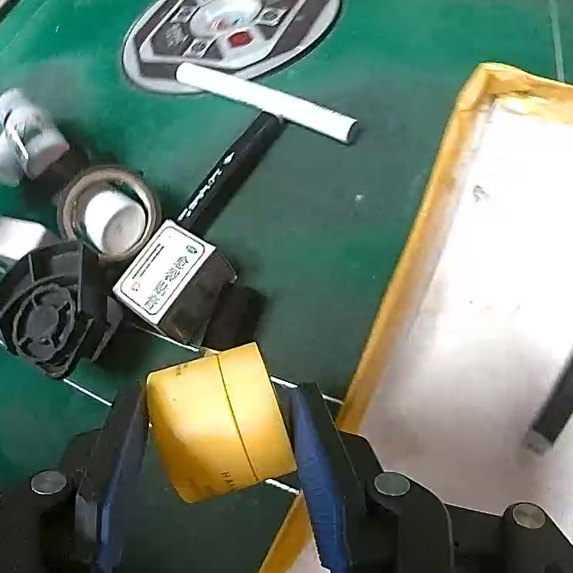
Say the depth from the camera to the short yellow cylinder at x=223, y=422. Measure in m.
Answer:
I'd say 0.115 m.
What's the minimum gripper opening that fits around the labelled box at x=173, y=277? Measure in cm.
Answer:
Looks like 4.6 cm.
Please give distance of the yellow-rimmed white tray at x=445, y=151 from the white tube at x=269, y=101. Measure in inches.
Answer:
Roughly 5.2 in.
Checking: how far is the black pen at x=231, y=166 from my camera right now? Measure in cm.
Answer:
The depth is 26.3 cm.
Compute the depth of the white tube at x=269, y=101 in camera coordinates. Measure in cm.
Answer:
It's roughly 28.0 cm from the lens.
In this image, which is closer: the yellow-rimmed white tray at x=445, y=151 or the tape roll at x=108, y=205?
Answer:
It's the yellow-rimmed white tray.
